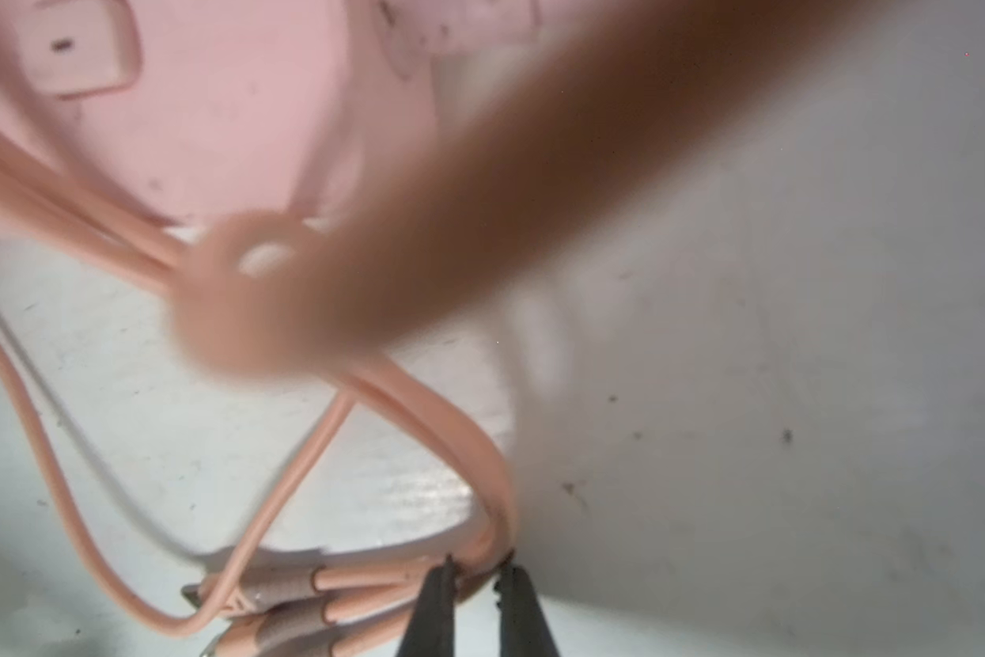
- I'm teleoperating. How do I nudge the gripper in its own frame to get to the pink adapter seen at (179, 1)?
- 3.6 centimeters to the left, 8.9 centimeters up and 0.8 centimeters forward
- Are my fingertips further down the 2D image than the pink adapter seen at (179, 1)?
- yes
